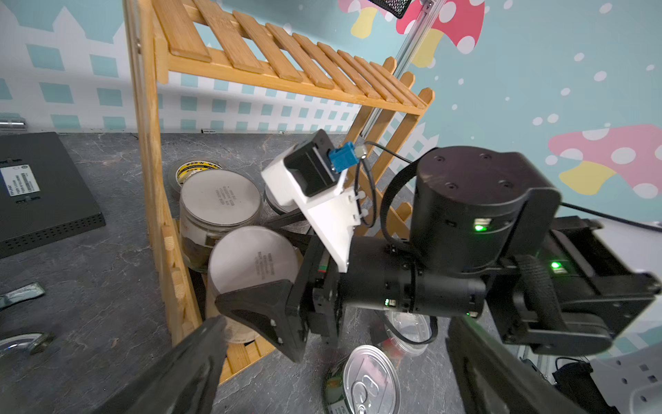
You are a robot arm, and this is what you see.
**What's the 3D distance pixel (497, 310) to pixel (172, 400)? No need to be exact.**
20 centimeters

**Any idea how far pixel (548, 14) is from pixel (222, 156)? No need to be exact.**
79 centimeters

**What distance is pixel (172, 400) from the camera at? No need to be exact.**
7 centimeters

**Which one's further back, pixel (548, 14) or pixel (497, 310)?**
pixel (548, 14)

**Check which of pixel (319, 270) and pixel (497, 37) is farther from the camera.**
pixel (497, 37)

**I need to know which of pixel (222, 156) and pixel (409, 346) is farther from the camera.**
pixel (222, 156)

**how far pixel (409, 346) from pixel (319, 270)
No need to be exact.**
22 centimeters

